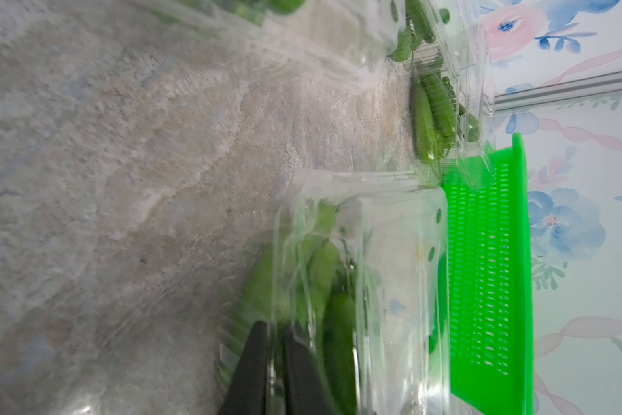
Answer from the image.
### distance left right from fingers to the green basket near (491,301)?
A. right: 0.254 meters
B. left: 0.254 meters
A. right: 0.254 meters

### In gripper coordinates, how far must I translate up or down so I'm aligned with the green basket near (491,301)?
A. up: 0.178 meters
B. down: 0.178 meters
B. down: 0.178 meters

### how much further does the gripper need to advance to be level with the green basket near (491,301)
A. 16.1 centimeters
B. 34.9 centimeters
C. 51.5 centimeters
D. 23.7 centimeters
A. 16.1 centimeters

